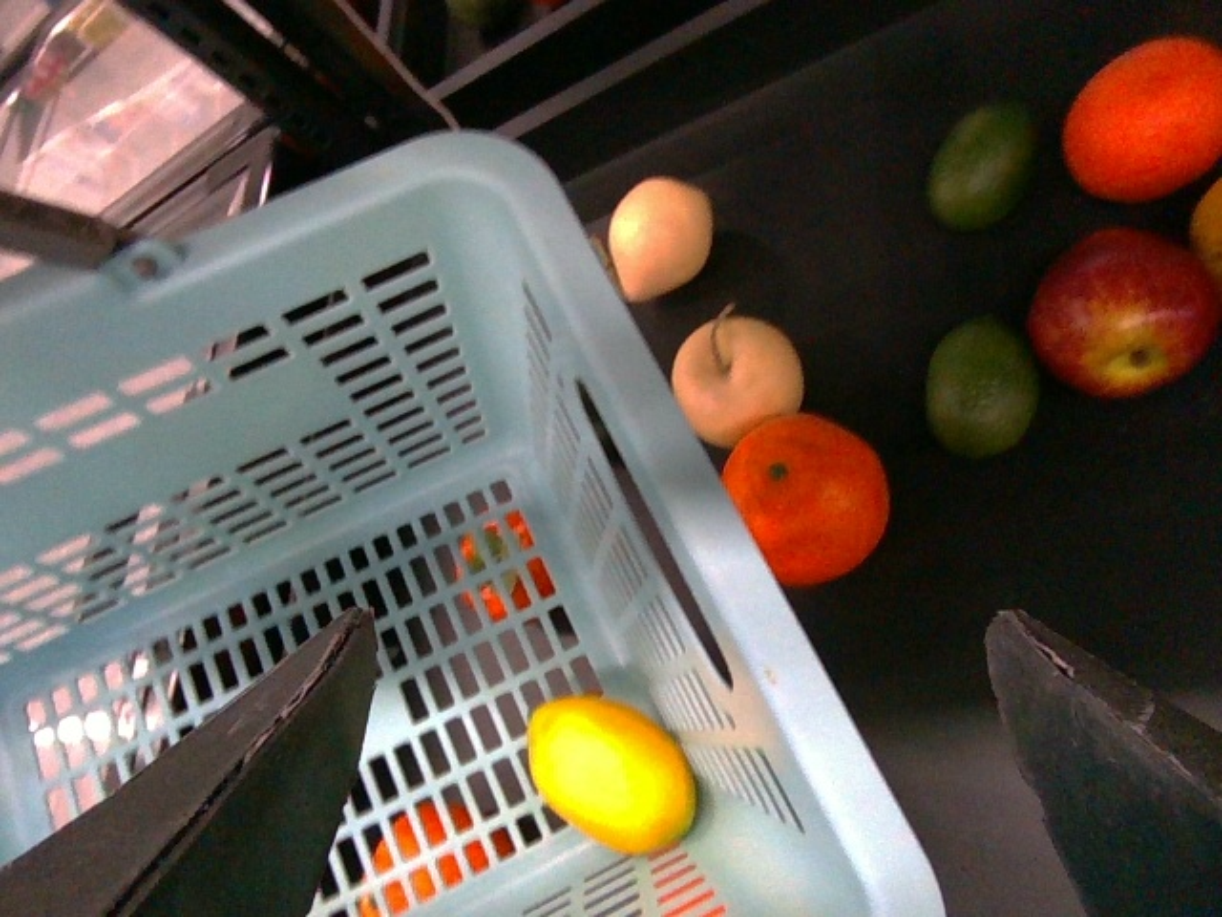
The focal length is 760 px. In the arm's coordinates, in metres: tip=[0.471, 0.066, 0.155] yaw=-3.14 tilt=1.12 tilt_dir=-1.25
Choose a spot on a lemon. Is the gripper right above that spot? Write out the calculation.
Lemon: at (608, 768)
Where the gripper would land: (879, 749)
Gap right in the image ≈ -0.139 m
Gap up in the image ≈ 0.016 m, ignoring height (the point only appears below the landing spot because of the viewpoint)
Image right, in the arm's axes = (cos(yaw), sin(yaw)) = (cos(-3.14), sin(-3.14)) = (-1.000, -0.002)
Image up, in the arm's axes = (-sin(yaw), cos(yaw)) = (0.002, -1.000)
Move = gap right * image right + gap up * image up = -0.139 * (-1.000, -0.002) + 0.016 * (0.002, -1.000) = (0.139, -0.016) m
Goal = tip + move = (0.471, 0.066) + (0.139, -0.016) = (0.610, 0.050) m
Distance to move = sqrt(0.139^2 + (-0.016)^2) = 0.140 m
Lined up (within 0.02 m)? 0.140 >= 0.02, so no
